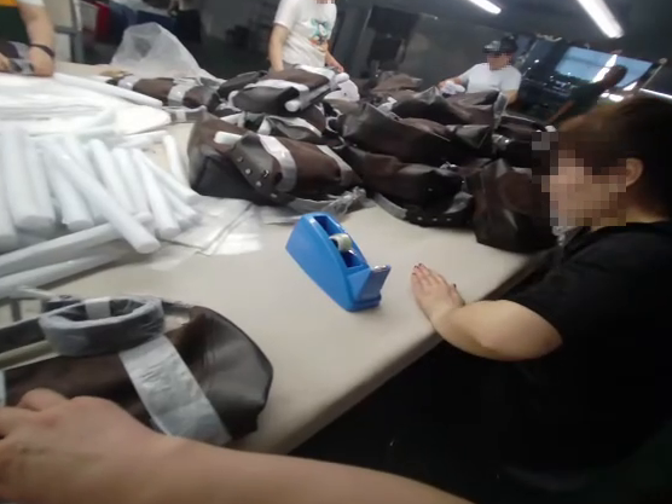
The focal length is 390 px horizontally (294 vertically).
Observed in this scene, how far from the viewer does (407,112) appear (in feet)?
4.872

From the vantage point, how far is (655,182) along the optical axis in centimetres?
54.9

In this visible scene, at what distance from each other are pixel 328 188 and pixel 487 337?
0.619 m

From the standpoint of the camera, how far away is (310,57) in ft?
7.398

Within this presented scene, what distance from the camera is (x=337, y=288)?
1.988 feet

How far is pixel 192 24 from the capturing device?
22.343 feet

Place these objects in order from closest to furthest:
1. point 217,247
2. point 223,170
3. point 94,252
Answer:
point 94,252 < point 217,247 < point 223,170

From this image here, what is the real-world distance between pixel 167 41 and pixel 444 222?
144.2 cm

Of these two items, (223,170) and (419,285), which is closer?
(419,285)

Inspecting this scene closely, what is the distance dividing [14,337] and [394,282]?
0.535 metres

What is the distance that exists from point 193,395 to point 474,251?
752 millimetres

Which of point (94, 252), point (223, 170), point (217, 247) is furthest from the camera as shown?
point (223, 170)

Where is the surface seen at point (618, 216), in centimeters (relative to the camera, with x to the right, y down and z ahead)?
(44.1, -7.3, 59.2)

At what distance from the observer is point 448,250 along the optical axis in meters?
0.907

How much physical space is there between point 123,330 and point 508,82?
3.300m

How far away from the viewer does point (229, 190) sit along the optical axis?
797 mm

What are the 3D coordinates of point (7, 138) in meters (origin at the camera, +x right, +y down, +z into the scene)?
(-0.493, -0.228, 0.585)

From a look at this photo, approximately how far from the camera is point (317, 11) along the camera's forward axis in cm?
209.4

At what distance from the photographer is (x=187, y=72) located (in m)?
1.564

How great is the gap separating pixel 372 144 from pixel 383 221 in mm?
286

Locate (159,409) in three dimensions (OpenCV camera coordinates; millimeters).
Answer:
(-141, 168, 321)

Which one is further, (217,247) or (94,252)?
(217,247)
